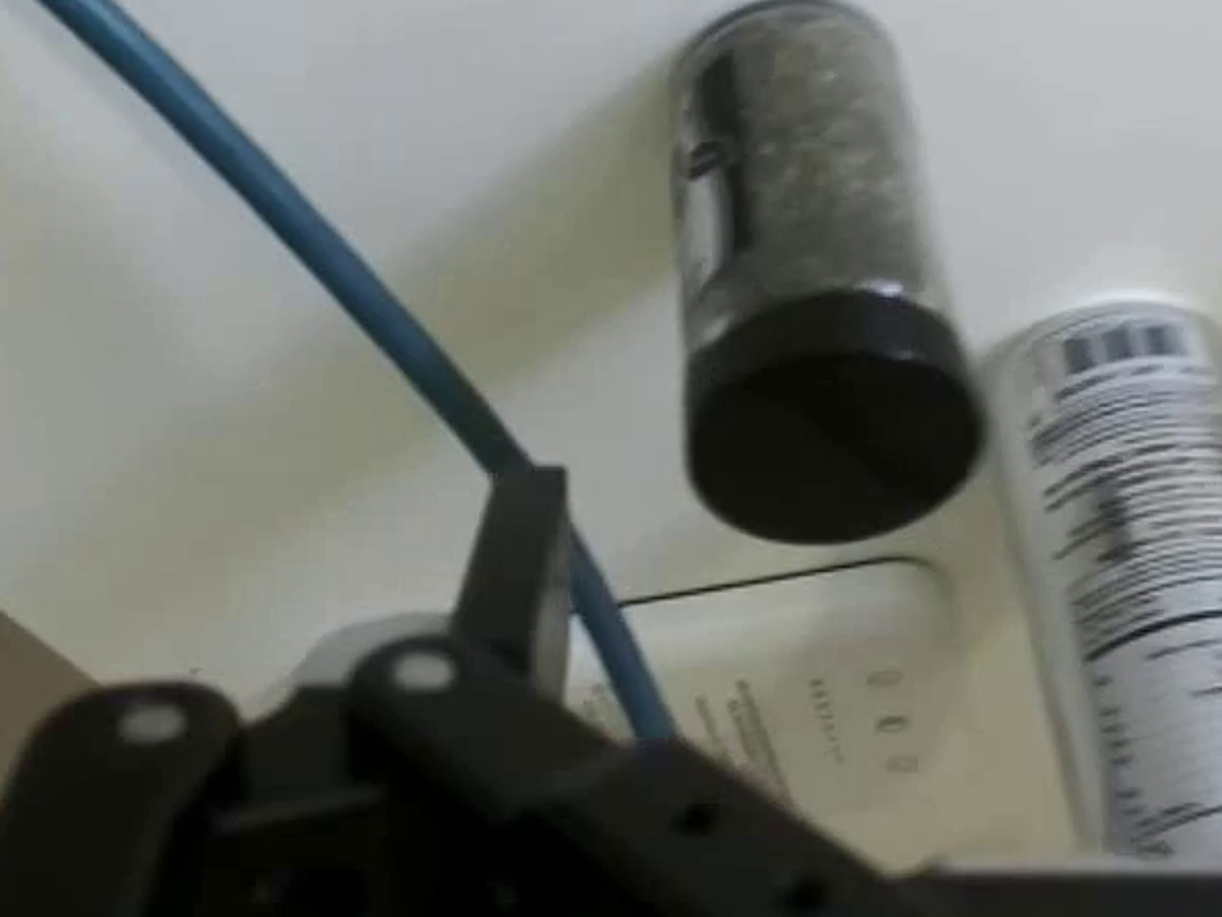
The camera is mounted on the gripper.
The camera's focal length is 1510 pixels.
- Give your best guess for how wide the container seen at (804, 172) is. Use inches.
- 1.5 in
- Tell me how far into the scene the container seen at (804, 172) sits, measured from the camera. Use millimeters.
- 235 mm
